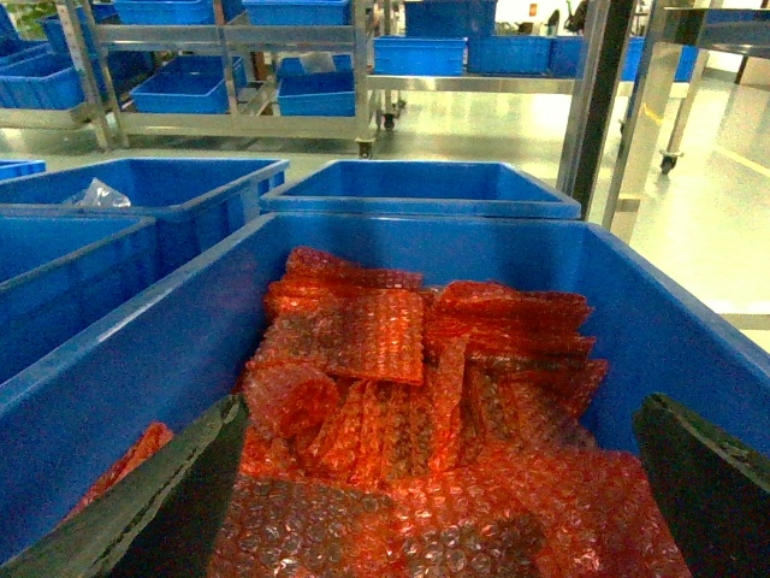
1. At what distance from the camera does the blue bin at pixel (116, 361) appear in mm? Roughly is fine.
258
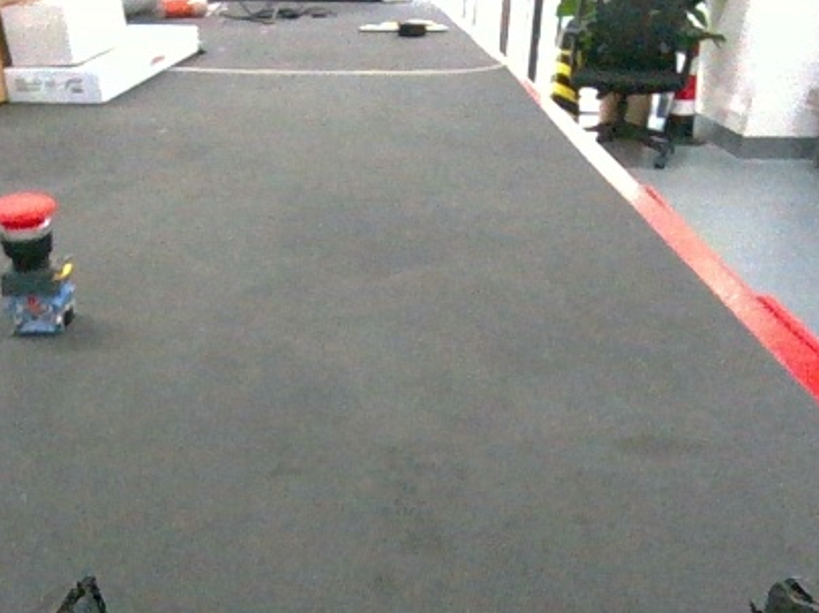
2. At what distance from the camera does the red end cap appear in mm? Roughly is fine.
467
